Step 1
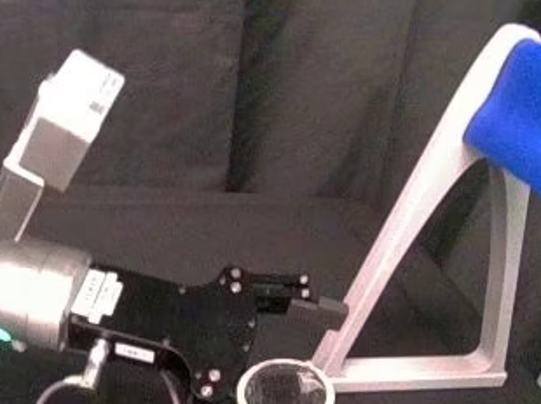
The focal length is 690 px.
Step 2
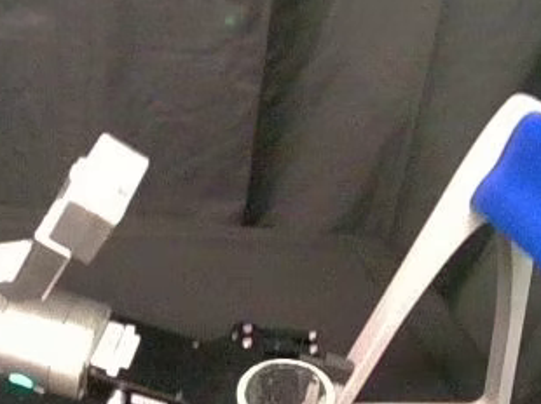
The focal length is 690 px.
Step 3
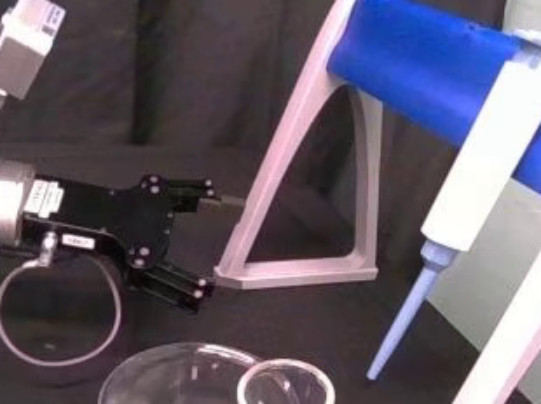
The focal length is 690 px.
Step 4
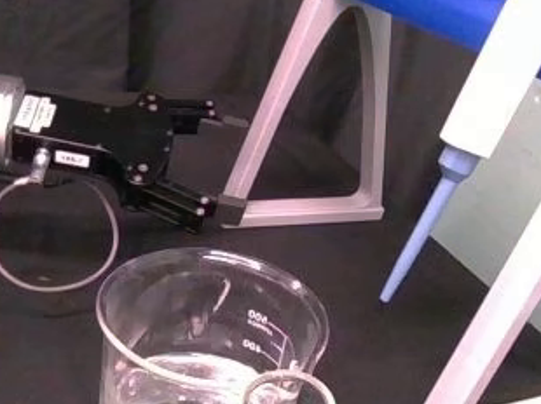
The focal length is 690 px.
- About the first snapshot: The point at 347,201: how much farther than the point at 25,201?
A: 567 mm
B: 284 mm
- A
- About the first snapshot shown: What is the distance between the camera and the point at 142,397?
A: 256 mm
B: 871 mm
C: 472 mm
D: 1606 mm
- C
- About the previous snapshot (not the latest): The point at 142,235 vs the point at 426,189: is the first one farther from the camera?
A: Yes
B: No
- B
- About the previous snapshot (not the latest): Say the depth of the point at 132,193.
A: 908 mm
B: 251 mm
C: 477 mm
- C
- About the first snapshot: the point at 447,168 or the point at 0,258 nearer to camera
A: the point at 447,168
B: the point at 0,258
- B
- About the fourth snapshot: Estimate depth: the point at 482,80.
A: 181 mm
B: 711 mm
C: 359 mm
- C
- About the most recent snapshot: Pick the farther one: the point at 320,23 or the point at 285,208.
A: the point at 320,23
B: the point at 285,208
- B
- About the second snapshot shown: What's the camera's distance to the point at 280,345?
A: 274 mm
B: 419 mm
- B
